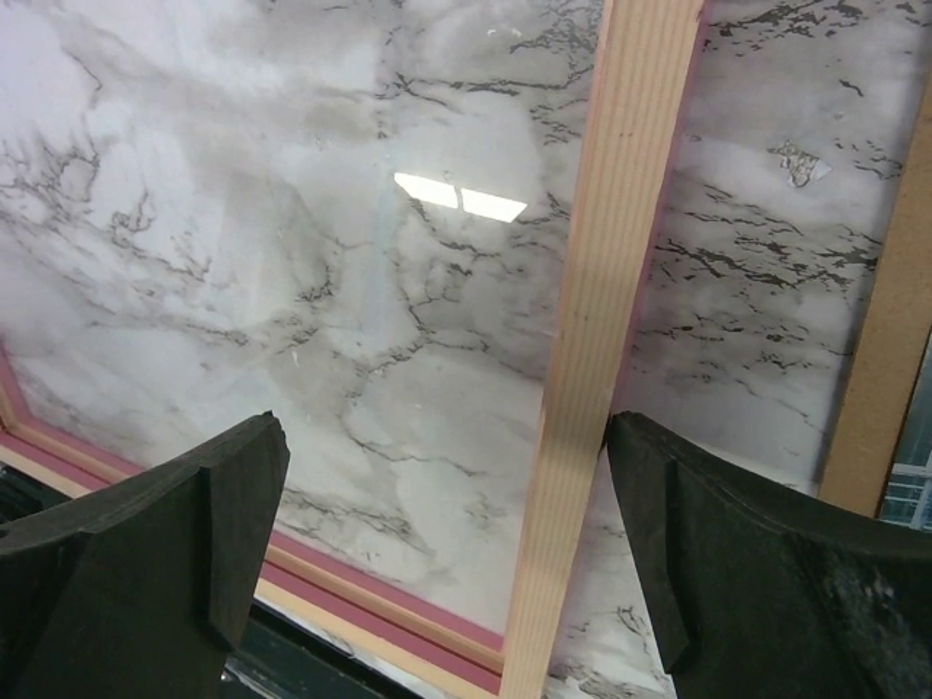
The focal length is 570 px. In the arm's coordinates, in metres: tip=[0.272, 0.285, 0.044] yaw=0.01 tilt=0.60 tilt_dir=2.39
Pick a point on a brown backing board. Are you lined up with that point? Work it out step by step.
Brown backing board: pixel (894, 335)
Where the gripper would land if lowered straight down: (492, 378)
Error right in the image ≈ 0.092 m
Error up in the image ≈ 0.035 m
Image right, in the arm's axes = (cos(yaw), sin(yaw)) = (cos(0.01), sin(0.01)) = (1.000, 0.010)
Image up, in the arm's axes = (-sin(yaw), cos(yaw)) = (-0.010, 1.000)
Move = error right * image right + error up * image up = 0.092 * (1.000, 0.010) + 0.035 * (-0.010, 1.000) = (0.092, 0.036) m
Goal = tip + move = (0.272, 0.285) + (0.092, 0.036) = (0.364, 0.321) m
Length of the move = sqrt(0.092^2 + 0.036^2) = 0.099 m
Lined up (within 0.02 m)? 0.099 >= 0.02, so no
